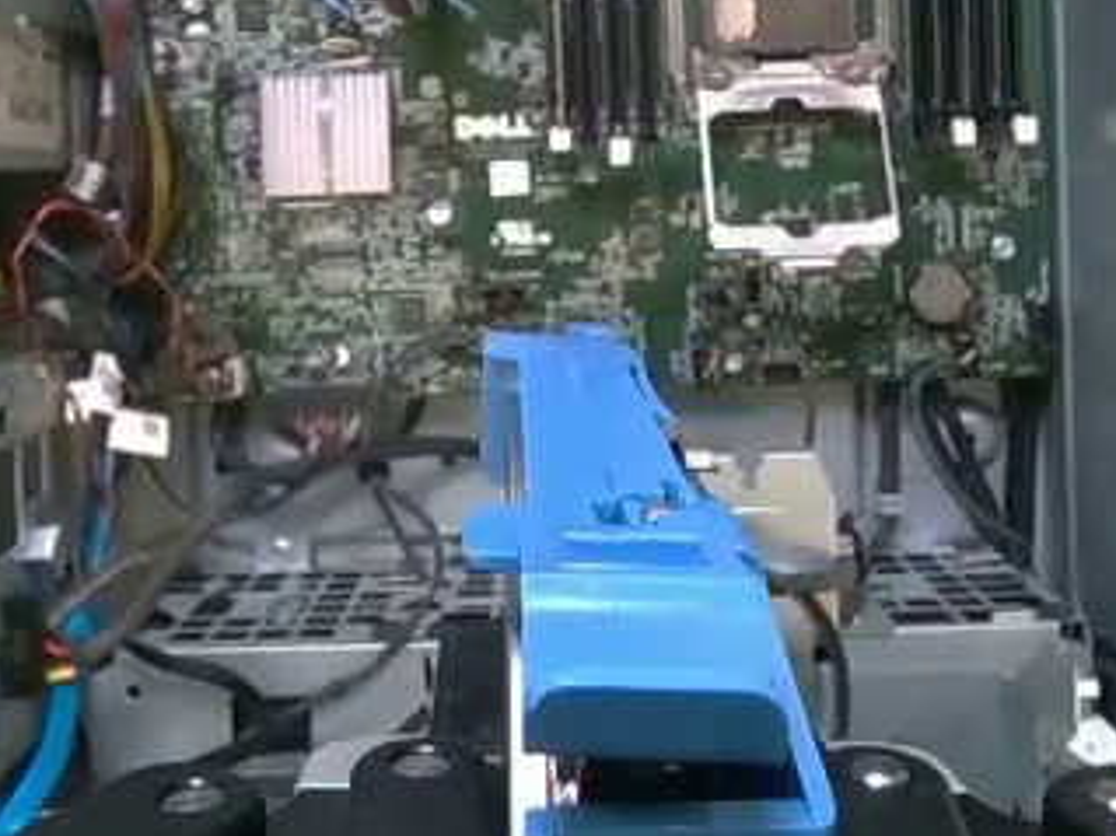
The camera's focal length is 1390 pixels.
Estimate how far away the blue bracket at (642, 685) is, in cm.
10.3
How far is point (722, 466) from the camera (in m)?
0.403
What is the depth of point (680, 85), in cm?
47.9
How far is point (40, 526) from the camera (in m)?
0.417
